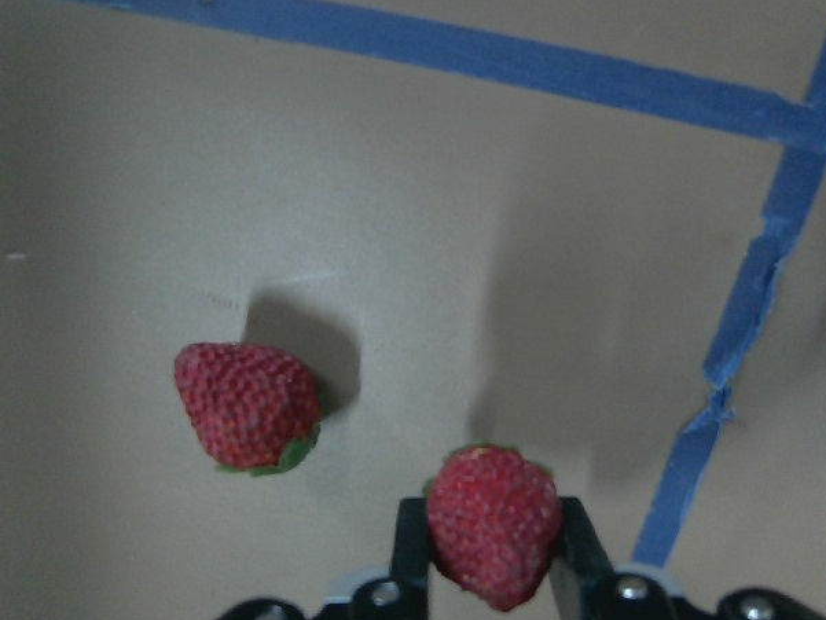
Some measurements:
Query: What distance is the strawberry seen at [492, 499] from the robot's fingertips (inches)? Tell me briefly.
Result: My estimate: 1.1 inches.
